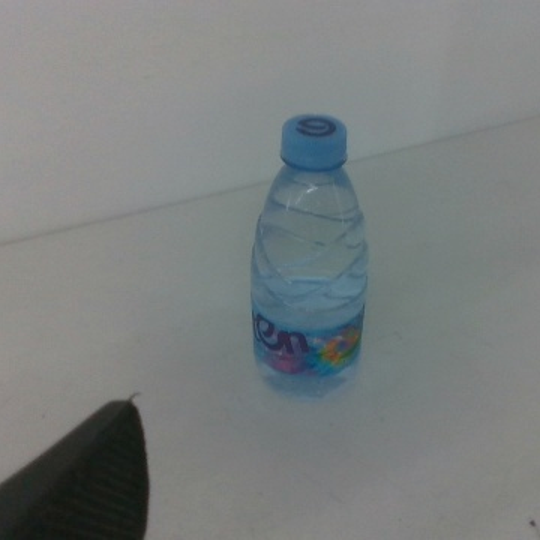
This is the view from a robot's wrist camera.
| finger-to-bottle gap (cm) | 21.6 |
